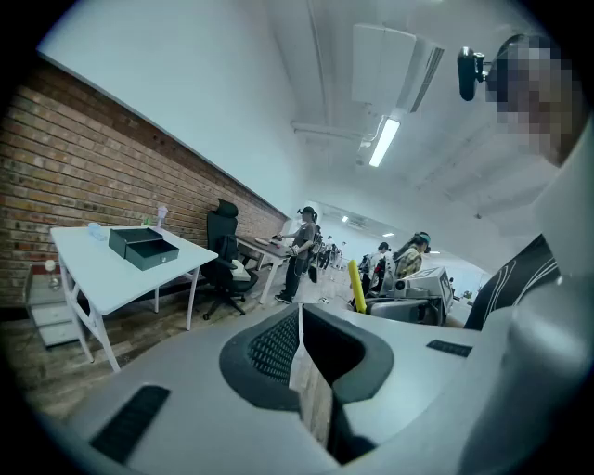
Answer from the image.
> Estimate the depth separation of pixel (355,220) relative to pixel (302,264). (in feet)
About 7.4 ft.
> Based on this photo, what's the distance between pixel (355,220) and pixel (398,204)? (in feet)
About 5.2 ft.
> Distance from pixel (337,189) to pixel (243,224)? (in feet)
About 8.8 ft.
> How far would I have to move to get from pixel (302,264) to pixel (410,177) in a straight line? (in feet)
About 11.2 ft.
